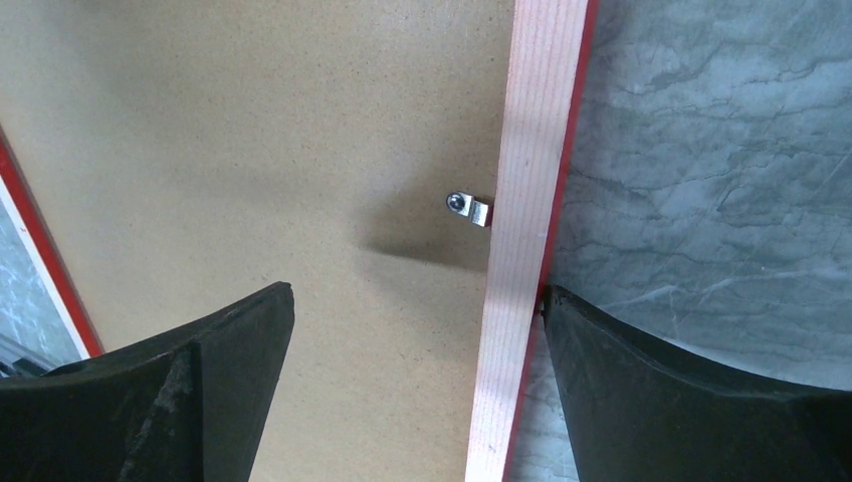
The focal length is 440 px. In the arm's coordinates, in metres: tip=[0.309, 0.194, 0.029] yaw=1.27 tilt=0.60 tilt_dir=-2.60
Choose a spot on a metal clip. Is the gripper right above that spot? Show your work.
Metal clip: pixel (471, 206)
Going straight down, the gripper lands at: (438, 271)
Error right in the image ≈ 0.012 m
Error up in the image ≈ 0.028 m
Image right, in the arm's axes = (cos(yaw), sin(yaw)) = (cos(1.27), sin(1.27)) = (0.296, 0.955)
Image up, in the arm's axes = (-sin(yaw), cos(yaw)) = (-0.955, 0.296)
Move = error right · image right + error up · image up = 0.012 · (0.296, 0.955) + 0.028 · (-0.955, 0.296) = (-0.023, 0.020) m
New position = tip + move = (0.309, 0.194) + (-0.023, 0.020) = (0.286, 0.214) m
Length of the move = √((-0.023)² + 0.020²) = 0.030 m
Lined up (within 0.02 m)? 0.030 ≥ 0.02, so no
